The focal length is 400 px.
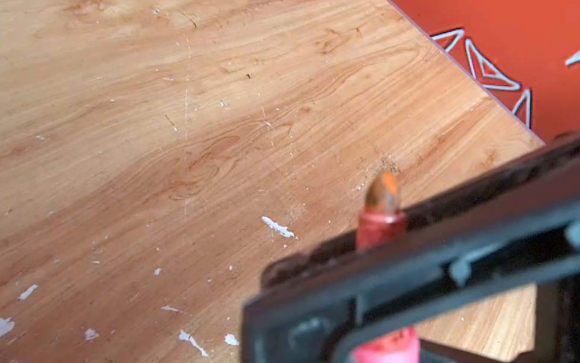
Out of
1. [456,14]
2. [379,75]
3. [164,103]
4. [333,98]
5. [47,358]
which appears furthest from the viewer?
[456,14]

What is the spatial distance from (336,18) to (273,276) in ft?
1.66

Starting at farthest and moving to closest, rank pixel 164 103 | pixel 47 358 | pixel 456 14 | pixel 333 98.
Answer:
pixel 456 14, pixel 333 98, pixel 164 103, pixel 47 358

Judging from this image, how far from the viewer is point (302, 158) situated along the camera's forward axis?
38.0 centimetres

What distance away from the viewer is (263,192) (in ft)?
1.14

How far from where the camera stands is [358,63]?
0.48 meters

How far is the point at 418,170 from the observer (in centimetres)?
41.0

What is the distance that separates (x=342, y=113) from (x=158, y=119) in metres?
0.18

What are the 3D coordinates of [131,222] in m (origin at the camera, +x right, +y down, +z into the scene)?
(-0.107, 0.028, 0.307)

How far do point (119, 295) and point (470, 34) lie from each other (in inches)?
22.60

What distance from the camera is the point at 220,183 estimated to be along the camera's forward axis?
1.124 feet

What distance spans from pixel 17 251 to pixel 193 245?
99mm

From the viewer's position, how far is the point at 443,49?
2.094 feet

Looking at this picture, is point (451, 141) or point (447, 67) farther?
point (447, 67)

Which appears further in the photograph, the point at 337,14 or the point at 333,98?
the point at 337,14

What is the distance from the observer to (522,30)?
1.779ft

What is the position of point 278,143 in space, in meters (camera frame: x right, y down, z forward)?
(-0.007, -0.032, 0.383)

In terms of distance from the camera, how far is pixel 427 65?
1.719 ft

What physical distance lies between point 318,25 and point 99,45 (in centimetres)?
23.6

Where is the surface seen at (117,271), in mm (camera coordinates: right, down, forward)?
(-108, 56, 285)

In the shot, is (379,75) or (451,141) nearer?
(451,141)

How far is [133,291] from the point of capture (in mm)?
280

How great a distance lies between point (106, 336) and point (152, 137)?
0.493 feet
